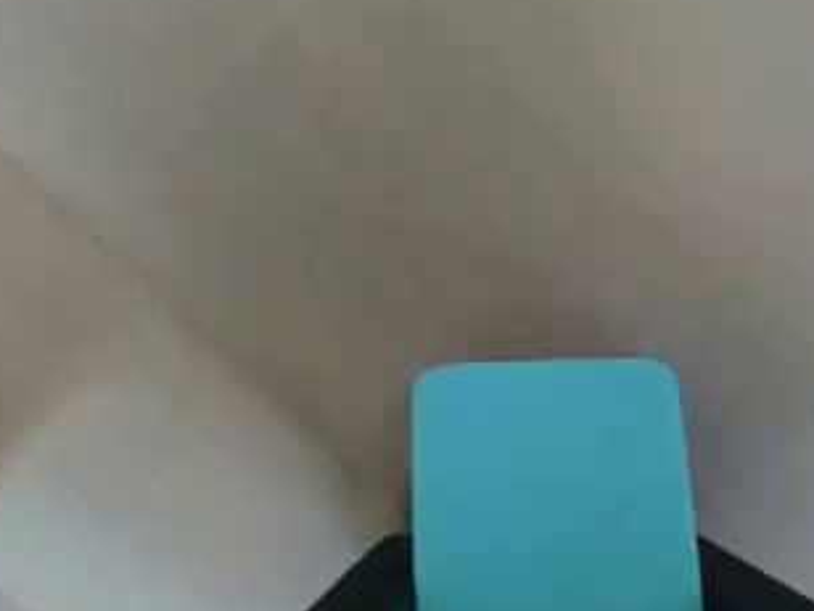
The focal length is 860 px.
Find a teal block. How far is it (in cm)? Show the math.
Pixel: (553, 554)
Opposite edges: (412, 562), (695, 550)
Apparent span = sqrt((695 - 412)**2 + (562 - 550)**2) = 283 px
Actual span ~ 2.9 cm
Depth = focal length * actual span / apparent span = 860 * 2.9 / 283 = 8.8 cm
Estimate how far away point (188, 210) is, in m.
0.10
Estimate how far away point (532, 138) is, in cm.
9.2
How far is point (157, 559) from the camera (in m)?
0.11
